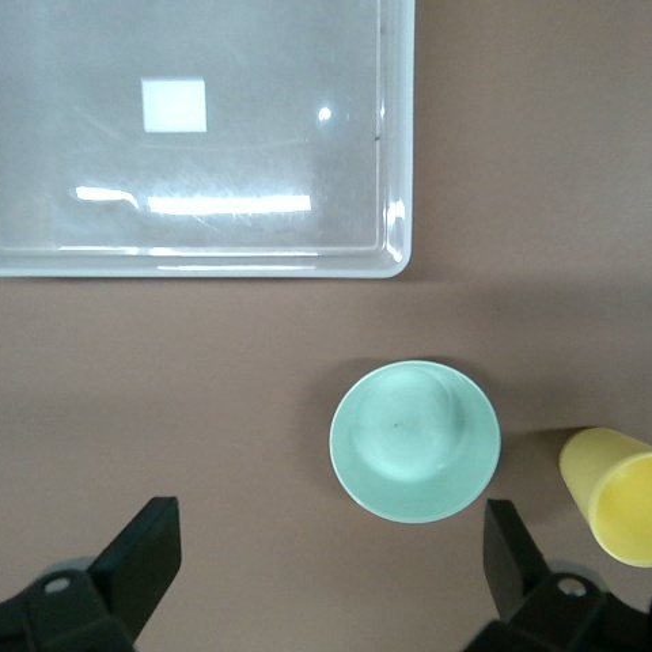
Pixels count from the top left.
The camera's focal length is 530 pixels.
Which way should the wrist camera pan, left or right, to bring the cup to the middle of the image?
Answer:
Right.
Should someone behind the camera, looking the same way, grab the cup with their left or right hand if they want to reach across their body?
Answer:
Left.
